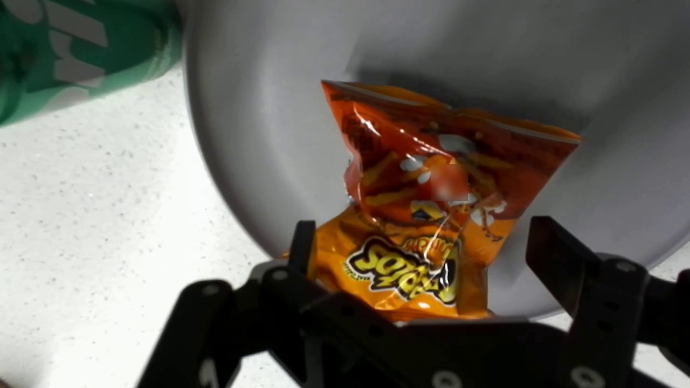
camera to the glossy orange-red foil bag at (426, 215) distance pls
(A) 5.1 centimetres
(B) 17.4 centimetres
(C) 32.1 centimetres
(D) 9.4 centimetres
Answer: B
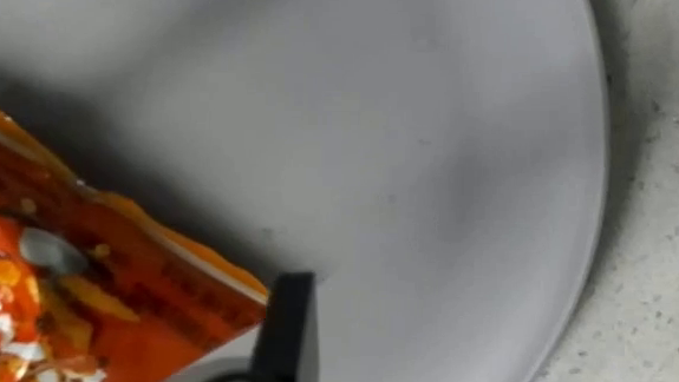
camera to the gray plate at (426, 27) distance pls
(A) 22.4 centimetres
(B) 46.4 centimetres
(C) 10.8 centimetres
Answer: A
